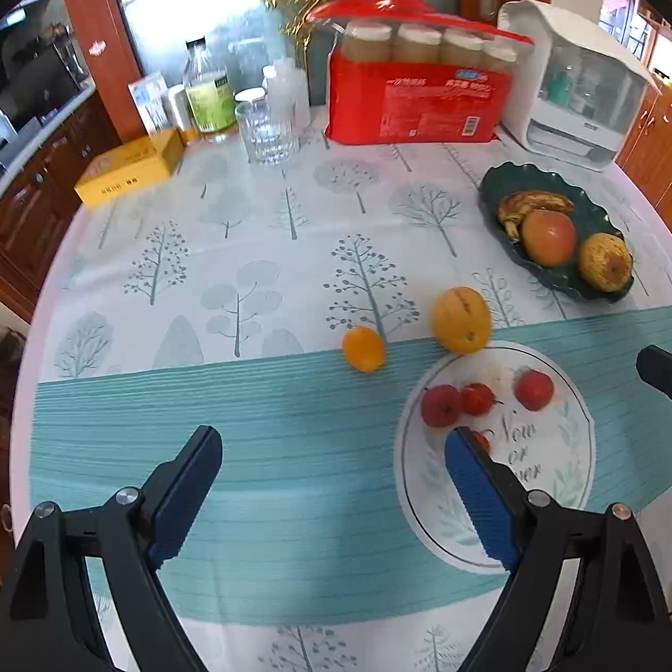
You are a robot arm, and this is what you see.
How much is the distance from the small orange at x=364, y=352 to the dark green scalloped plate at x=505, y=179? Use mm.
Around 318 mm, point to point.
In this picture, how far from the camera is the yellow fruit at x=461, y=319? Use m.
The camera is 0.227 m from the yellow fruit at x=461, y=319.
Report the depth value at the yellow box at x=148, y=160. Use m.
It's about 0.364 m away.
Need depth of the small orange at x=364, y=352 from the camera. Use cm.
24.3 cm.
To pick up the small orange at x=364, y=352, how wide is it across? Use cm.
I'd estimate 3.3 cm.
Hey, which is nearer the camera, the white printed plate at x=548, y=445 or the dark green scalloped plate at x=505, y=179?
The white printed plate, I think.
